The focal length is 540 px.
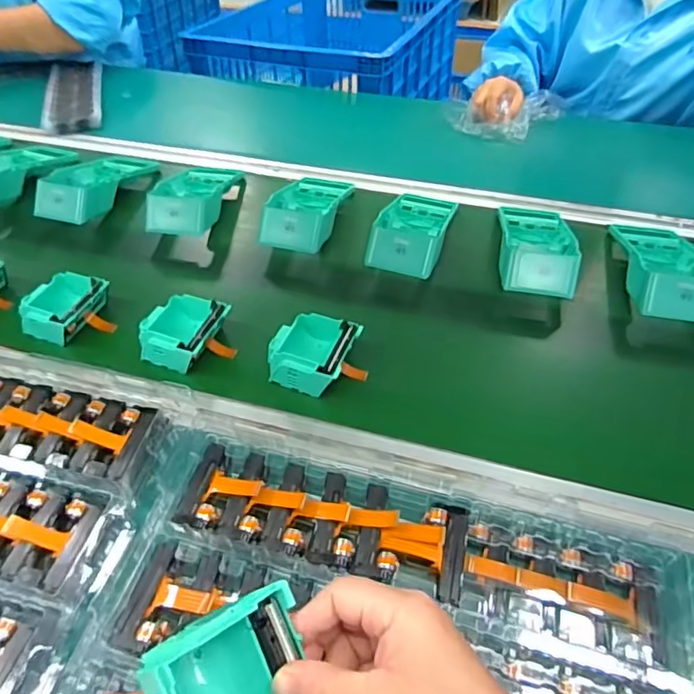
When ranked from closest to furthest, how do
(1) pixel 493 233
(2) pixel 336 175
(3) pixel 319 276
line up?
(3) pixel 319 276
(1) pixel 493 233
(2) pixel 336 175

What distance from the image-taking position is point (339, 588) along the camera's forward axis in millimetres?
277

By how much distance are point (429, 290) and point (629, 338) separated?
225 mm

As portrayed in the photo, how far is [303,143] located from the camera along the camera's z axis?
3.809ft

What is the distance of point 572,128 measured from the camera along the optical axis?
41.84 inches

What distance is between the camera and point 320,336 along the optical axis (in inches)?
21.53

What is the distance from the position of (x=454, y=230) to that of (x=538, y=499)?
39.4 cm

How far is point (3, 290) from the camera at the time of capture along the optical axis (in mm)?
622

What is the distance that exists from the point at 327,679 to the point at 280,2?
169.8cm

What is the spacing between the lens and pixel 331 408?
1.843 feet

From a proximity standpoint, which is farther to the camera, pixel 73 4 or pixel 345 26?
pixel 345 26

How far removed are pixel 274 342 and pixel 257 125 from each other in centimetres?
78.2

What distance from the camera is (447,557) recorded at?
376 millimetres

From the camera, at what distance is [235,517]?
15.58 inches

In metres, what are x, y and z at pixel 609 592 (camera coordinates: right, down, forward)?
(0.191, 0.178, 0.399)

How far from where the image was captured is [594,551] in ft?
1.282

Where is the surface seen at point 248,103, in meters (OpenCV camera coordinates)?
(-0.208, -0.516, 1.121)

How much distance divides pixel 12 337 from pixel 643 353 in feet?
2.308

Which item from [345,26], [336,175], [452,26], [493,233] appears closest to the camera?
[493,233]

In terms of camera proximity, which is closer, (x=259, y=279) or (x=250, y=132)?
(x=259, y=279)

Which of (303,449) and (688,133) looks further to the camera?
(688,133)

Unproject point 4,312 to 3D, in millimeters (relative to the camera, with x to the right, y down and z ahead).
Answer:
(-400, -40, 619)

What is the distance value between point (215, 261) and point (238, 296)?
0.088 metres
